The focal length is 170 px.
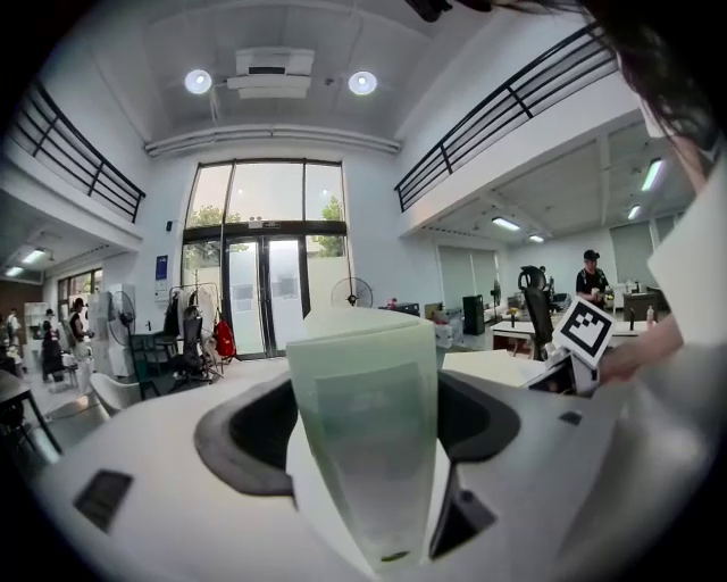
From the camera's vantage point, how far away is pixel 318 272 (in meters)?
3.413

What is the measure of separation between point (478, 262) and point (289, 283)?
18.034 feet

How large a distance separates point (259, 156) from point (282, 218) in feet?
5.931

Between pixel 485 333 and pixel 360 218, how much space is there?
421.0 cm

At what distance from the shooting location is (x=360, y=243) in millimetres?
3498

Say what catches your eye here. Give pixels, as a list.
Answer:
- green box [364, 433]

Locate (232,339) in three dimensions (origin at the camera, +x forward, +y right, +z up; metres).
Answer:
(2.407, -2.227, -0.869)

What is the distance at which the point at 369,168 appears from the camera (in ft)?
12.226

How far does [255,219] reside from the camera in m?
2.958

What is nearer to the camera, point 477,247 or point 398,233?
point 398,233

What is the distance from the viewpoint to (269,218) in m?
3.108

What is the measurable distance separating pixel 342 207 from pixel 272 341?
3.204 meters

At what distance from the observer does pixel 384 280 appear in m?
3.590

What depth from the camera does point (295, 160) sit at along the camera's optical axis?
11.071 ft

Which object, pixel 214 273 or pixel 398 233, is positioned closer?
pixel 214 273

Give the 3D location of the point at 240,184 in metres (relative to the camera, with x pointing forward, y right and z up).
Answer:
(2.912, -2.706, 2.267)

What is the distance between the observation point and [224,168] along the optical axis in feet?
9.122

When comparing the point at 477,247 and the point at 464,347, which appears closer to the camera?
the point at 464,347
